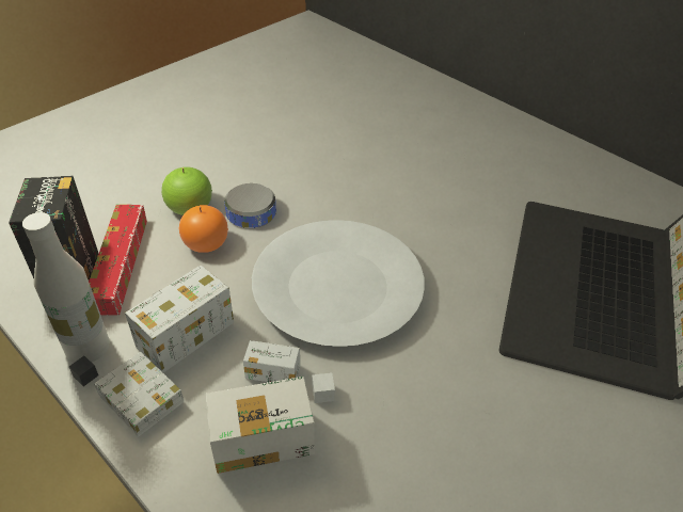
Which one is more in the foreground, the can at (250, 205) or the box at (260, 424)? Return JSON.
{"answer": "box"}

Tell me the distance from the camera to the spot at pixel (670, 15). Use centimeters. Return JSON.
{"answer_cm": 106}

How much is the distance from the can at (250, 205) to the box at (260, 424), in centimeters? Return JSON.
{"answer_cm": 43}

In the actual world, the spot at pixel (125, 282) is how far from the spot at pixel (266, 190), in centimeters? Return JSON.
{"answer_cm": 28}

